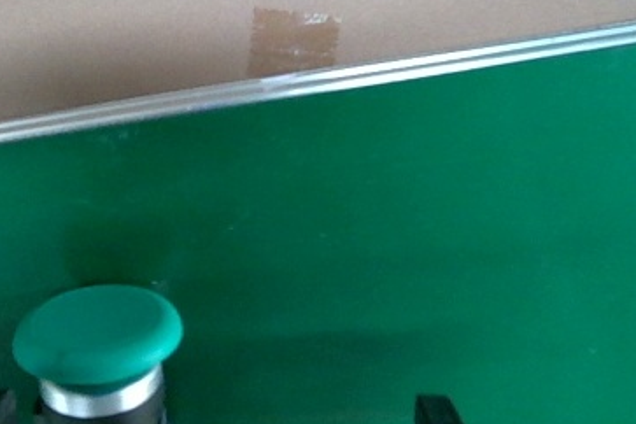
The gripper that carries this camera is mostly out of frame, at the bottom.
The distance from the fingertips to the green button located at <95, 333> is 1.4 in.
